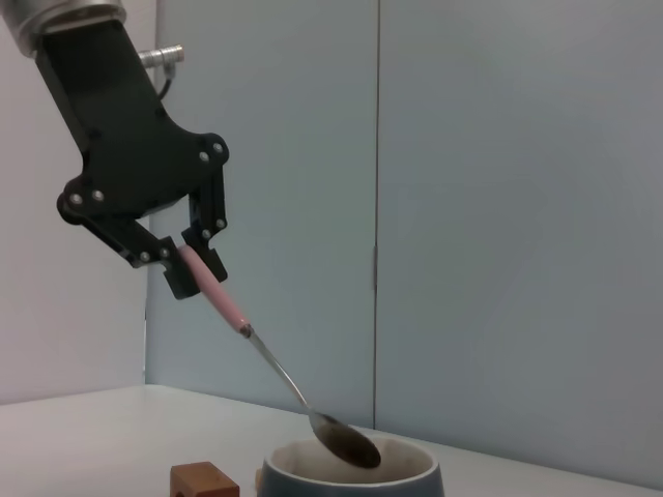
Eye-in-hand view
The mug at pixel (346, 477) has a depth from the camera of 30.1 cm.
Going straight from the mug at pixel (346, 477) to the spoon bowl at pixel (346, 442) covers 1.7 cm.
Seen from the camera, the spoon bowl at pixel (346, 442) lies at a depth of 30.1 cm.
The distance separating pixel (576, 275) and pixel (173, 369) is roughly 57.3 cm.
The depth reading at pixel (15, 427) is 65.4 cm.
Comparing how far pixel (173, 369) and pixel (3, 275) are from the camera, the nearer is pixel (3, 275).
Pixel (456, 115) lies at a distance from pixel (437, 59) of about 6.6 cm.
